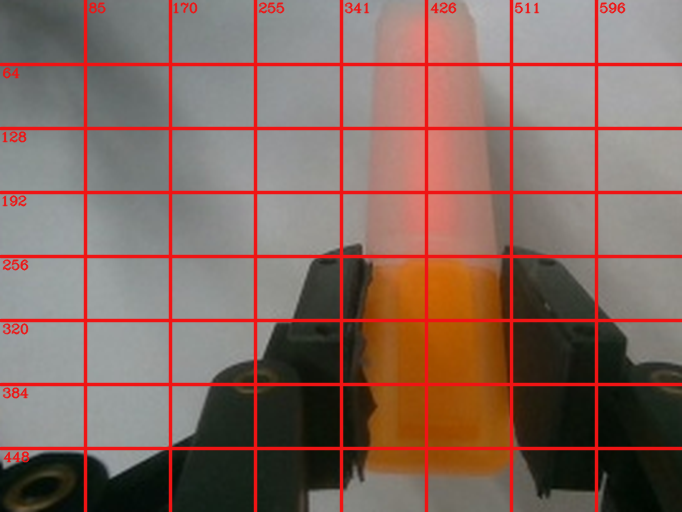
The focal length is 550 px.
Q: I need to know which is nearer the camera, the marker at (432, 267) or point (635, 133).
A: marker at (432, 267)
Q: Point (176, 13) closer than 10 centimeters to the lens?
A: nope
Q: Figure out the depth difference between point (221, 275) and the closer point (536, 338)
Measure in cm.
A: 10.8
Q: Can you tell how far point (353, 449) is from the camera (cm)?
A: 7.5
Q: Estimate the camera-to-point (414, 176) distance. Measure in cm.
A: 9.5
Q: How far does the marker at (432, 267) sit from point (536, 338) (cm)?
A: 1.9
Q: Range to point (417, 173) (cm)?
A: 9.5
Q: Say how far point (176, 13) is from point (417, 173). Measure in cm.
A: 18.0
